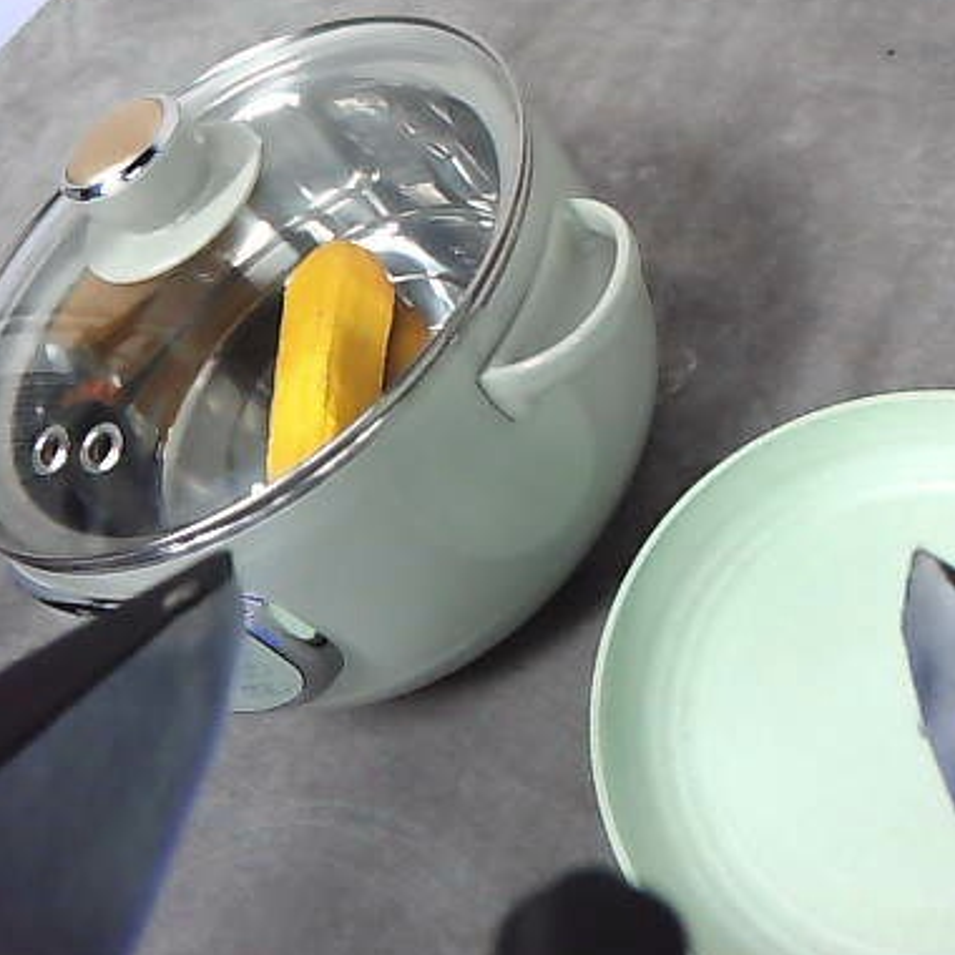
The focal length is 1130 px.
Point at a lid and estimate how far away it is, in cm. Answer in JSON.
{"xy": [106, 408], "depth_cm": 45.1}
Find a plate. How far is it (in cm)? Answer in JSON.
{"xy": [770, 790], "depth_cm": 8.1}
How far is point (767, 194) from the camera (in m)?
0.506
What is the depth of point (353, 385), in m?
0.435
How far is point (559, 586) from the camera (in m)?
0.434
